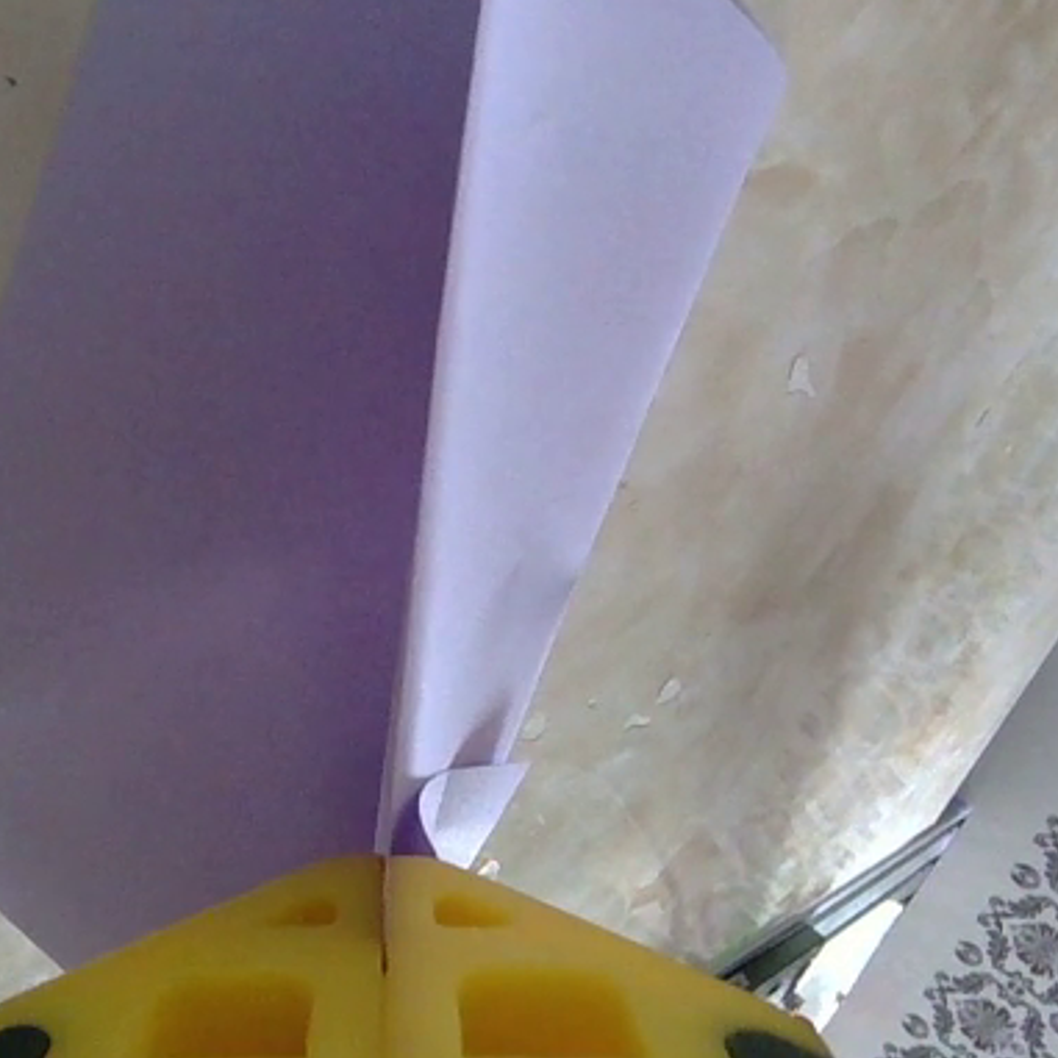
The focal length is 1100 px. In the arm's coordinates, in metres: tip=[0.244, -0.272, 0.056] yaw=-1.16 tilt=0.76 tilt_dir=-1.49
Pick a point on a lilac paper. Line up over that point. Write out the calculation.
Lilac paper: at (143, 712)
Spot straight below the gripper: (152, 673)
Gap right in the picture ≈ -0.002 m
Gap up in the picture ≈ -0.005 m
Picture right, in the arm's axes = (cos(yaw), sin(yaw)) = (cos(-1.16), sin(-1.16)) = (0.399, -0.917)
Picture up, in the arm's axes = (-sin(yaw), cos(yaw)) = (0.917, 0.399)
Move = gap right × picture right + gap up × picture up = -0.002 × (0.399, -0.917) + (-0.005) × (0.917, 0.399) = (-0.005, 0.000) m
Target = tip + move = (0.244, -0.272) + (-0.005, 0.000) = (0.239, -0.272) m
Length of the move = √((-0.005)² + 0.000²) = 0.005 m
Lined up already (within 0.02 m)? 0.005 < 0.02, so yes
